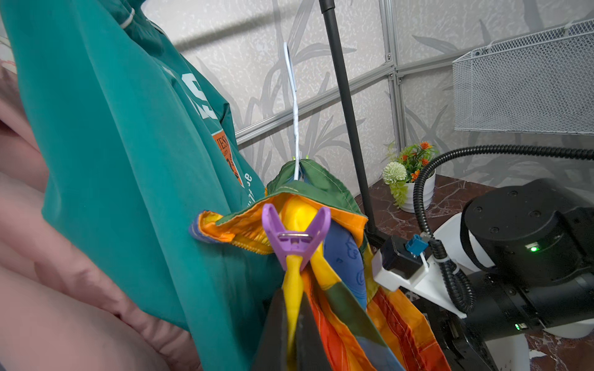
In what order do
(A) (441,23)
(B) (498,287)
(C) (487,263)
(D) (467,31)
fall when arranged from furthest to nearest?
(A) (441,23)
(D) (467,31)
(C) (487,263)
(B) (498,287)

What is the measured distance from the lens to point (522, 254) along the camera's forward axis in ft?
0.532

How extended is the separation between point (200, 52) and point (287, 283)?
0.612m

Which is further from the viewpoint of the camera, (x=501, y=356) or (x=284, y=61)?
(x=284, y=61)

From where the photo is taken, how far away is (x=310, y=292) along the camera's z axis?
11.0cm

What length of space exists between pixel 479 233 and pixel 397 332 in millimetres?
126

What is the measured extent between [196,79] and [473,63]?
2.294 ft

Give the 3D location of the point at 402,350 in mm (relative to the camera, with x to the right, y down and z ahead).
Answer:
(111, 162, 217)

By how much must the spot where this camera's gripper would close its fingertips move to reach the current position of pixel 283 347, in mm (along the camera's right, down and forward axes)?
(-4, -4, -31)

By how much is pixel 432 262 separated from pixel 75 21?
34.0 cm

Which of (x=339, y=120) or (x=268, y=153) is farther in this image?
(x=339, y=120)

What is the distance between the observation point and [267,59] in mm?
605

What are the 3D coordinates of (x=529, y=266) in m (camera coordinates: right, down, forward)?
(0.185, 0.061, 0.165)

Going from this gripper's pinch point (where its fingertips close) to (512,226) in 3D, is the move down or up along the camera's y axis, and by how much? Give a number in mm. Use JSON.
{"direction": "up", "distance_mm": 19}

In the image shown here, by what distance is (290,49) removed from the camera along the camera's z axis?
628mm

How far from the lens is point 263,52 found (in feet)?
1.955

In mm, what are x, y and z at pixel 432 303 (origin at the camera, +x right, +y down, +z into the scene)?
(143, 117, 219)

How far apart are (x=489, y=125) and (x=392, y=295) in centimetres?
60.6

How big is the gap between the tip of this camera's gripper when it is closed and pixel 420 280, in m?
0.171

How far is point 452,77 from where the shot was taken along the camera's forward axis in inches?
26.01

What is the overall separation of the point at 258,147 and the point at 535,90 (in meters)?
0.718

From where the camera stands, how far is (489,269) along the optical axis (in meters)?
0.205

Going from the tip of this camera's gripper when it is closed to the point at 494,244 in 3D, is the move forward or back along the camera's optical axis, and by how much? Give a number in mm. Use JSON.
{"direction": "forward", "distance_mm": 76}

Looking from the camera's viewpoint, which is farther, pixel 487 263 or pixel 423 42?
pixel 423 42

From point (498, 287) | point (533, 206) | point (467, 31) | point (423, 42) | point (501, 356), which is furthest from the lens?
point (423, 42)

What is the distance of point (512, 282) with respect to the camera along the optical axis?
19.1 centimetres

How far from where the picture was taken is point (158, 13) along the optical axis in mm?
473
